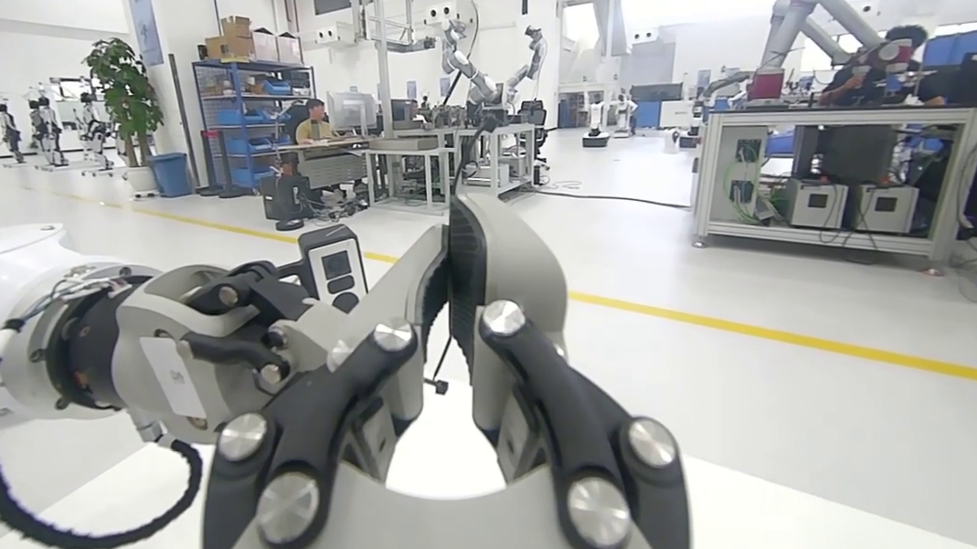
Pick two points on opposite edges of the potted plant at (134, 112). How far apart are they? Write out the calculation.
Actual span ≈ 47.5 cm
Opposite edges: (112, 120), (158, 104)
Span in pixels = √((158 - 112)² + (120 - 104)²) = 49 px
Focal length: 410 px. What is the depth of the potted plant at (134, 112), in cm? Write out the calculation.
Depth = focal length × actual span / span in pixels = 410 × 47.5 / 49 = 397.4 cm
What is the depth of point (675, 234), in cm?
309.7
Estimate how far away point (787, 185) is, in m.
2.693
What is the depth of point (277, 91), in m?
4.482
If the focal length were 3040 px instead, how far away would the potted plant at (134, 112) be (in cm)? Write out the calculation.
Depth = focal length × actual span / span in pixels = 3040 × 47.5 / 49 = 2946.9 cm
